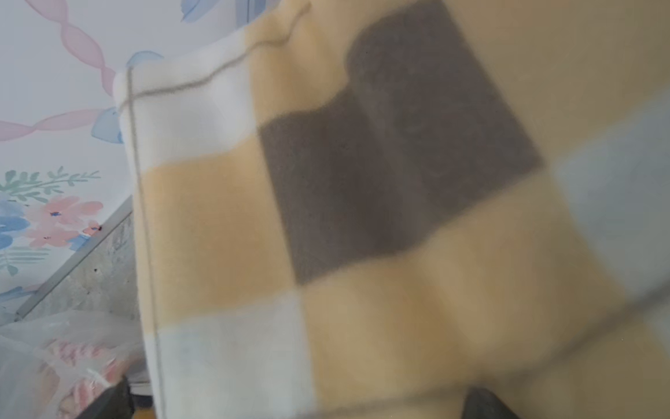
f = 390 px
Depth-wise, which is further back, the spot at 35,296 or the spot at 254,10?

The spot at 35,296.

Give the 3D distance separating the spot at 96,0 and the spot at 35,296. [millimeters]

Around 593 millimeters.

Camera-to-spot at 137,17 range (millimeters)?

Around 346 millimeters.

